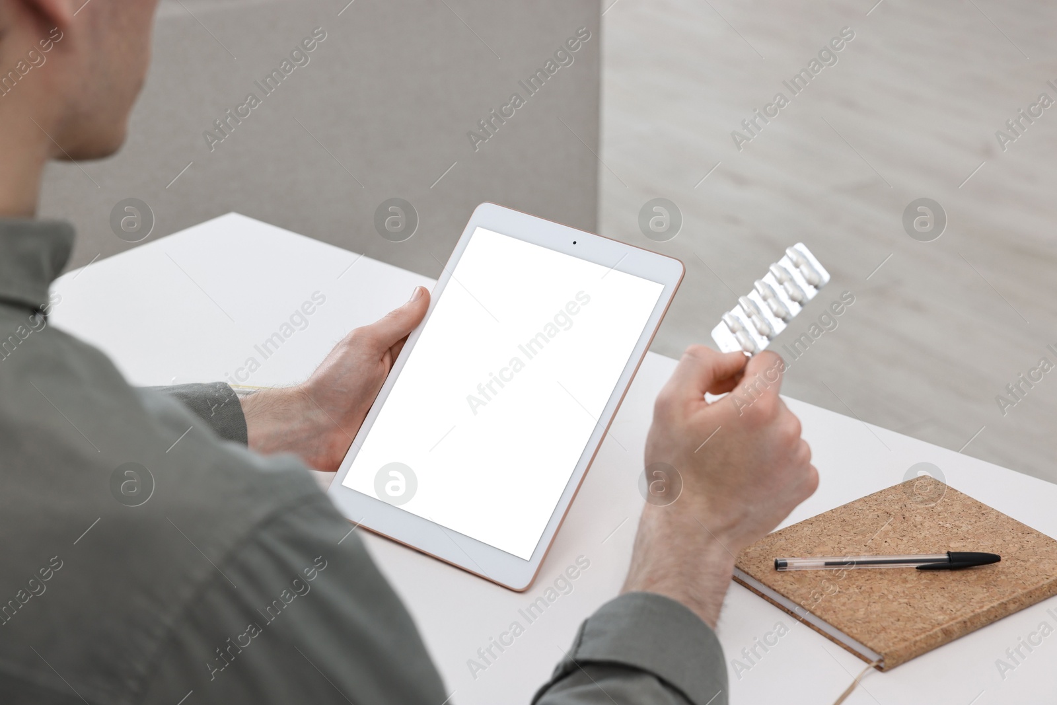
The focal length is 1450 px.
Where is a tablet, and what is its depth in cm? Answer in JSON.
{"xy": [503, 393], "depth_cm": 93.0}
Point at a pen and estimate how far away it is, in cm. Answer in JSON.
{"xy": [893, 561], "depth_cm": 86.0}
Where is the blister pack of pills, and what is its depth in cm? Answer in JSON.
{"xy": [771, 302], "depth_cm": 83.6}
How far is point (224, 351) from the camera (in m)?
1.11
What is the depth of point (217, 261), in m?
1.25
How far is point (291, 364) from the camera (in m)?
1.09
